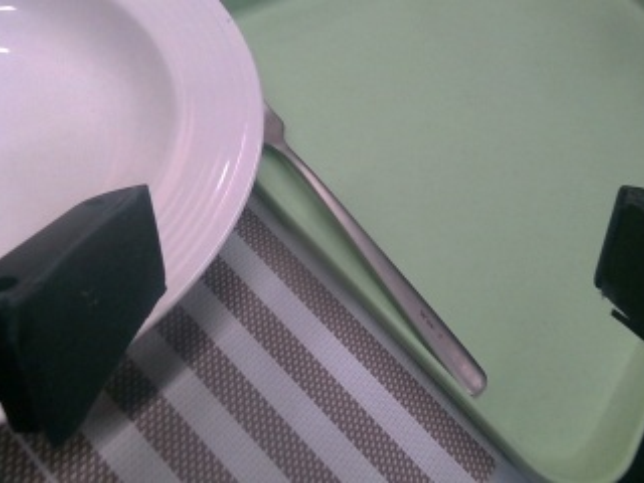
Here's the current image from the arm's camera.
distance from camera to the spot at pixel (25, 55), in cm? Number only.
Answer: 17.8
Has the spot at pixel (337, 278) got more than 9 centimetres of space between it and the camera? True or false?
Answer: True.
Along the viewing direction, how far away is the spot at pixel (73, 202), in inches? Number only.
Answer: 6.2
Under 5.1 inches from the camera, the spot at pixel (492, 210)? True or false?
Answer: False.
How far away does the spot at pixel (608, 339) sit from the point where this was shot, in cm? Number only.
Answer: 18.9
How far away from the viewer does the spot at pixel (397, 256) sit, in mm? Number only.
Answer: 183
